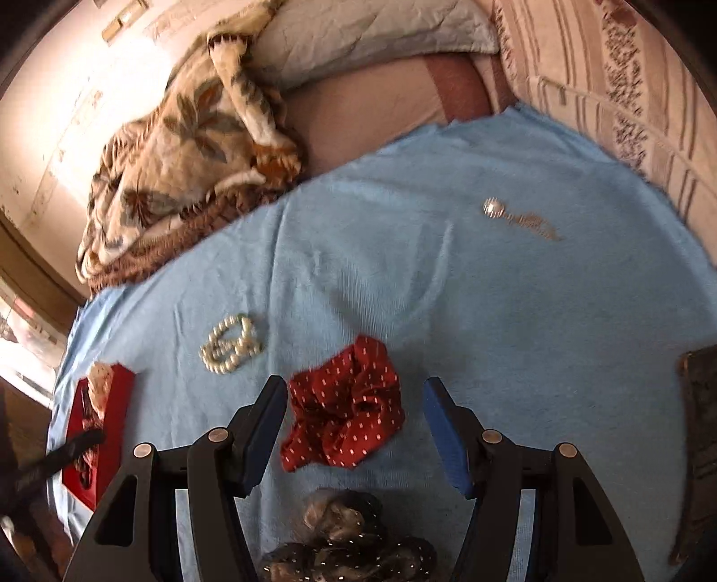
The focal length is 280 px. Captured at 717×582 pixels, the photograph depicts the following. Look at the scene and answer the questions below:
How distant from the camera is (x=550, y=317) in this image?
0.511 ft

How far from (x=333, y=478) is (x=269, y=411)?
102mm

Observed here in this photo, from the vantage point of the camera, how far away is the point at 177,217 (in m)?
0.413

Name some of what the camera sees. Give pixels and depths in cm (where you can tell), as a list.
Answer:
- small ring (493, 208)
- red dotted scrunchie (345, 412): 16.0 cm
- dark scrunchie (350, 542): 9.3 cm

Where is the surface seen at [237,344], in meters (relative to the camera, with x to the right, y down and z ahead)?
(-0.114, 0.035, 0.250)

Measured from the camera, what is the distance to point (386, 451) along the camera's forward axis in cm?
15.4

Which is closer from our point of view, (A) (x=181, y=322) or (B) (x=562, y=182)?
(B) (x=562, y=182)

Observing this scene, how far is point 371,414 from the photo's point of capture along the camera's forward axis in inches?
5.49

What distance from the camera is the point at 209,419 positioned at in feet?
0.724

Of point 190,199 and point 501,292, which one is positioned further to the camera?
point 190,199

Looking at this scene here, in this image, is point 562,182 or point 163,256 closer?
point 562,182

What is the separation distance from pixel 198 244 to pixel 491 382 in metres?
0.519

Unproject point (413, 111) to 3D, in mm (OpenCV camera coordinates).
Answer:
(98, -326, 360)

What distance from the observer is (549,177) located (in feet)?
0.721

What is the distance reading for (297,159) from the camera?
0.395 m

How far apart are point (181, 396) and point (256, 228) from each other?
0.258 metres

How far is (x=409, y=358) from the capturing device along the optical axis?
185 millimetres

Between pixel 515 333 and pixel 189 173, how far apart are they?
0.488 m
